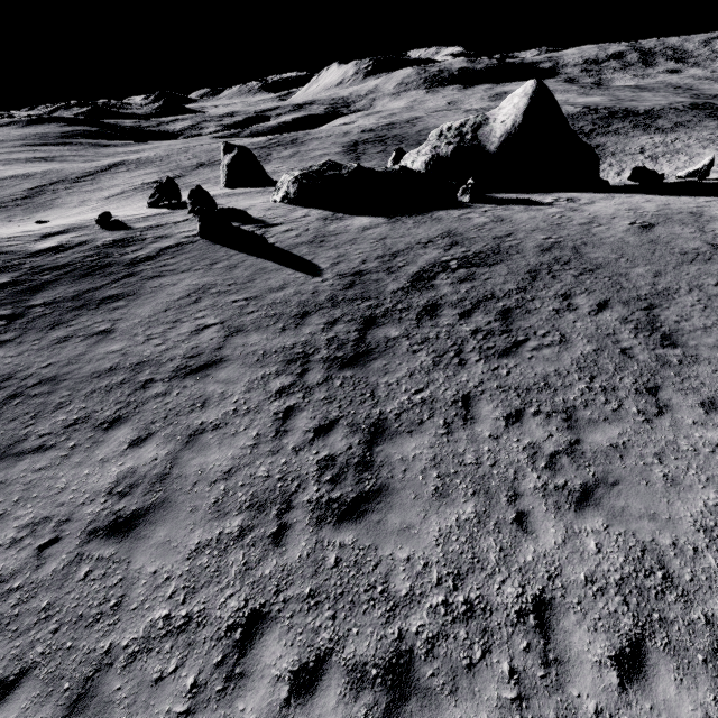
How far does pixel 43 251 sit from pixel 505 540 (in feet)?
71.4

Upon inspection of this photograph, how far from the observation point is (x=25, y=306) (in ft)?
42.1

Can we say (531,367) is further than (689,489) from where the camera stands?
Yes

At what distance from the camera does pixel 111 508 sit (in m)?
6.78

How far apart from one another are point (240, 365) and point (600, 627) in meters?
8.84

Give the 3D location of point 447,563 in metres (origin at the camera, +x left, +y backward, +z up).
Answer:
(-1.38, -5.62, -3.20)

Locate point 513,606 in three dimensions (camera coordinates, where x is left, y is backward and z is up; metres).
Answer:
(-2.20, -5.12, -3.53)

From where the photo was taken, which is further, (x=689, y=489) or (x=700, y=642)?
(x=689, y=489)

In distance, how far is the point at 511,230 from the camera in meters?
15.9

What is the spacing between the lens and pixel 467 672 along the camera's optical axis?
460 cm

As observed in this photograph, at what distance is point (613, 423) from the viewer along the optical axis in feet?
24.5

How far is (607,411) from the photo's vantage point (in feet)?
25.3

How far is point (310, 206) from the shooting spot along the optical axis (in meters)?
21.6

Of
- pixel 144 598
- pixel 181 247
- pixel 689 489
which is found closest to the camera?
pixel 144 598

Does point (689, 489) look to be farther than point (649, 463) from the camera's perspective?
No

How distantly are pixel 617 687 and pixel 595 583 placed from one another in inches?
45.8

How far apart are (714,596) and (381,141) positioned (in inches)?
2715

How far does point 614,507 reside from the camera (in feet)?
20.0

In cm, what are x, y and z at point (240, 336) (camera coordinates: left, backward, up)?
(356, -1079, 69)

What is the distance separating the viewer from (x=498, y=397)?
824cm

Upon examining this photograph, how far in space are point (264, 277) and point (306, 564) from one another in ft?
34.3

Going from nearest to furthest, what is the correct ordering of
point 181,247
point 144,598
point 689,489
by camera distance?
point 144,598
point 689,489
point 181,247

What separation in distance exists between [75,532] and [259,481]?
10.8ft
